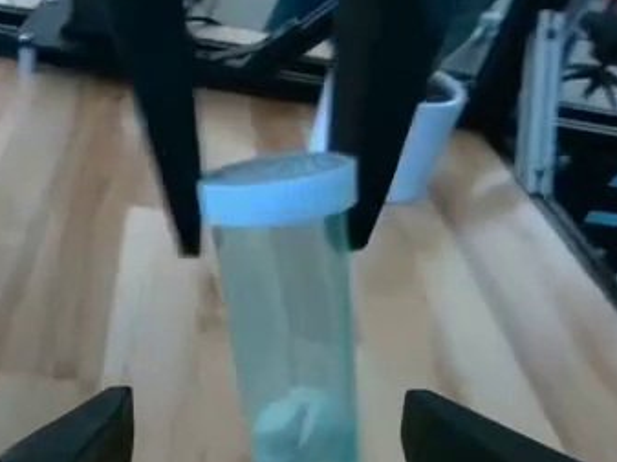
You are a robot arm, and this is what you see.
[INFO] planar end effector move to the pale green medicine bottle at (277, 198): 0.2 cm to the left / 4.0 cm up
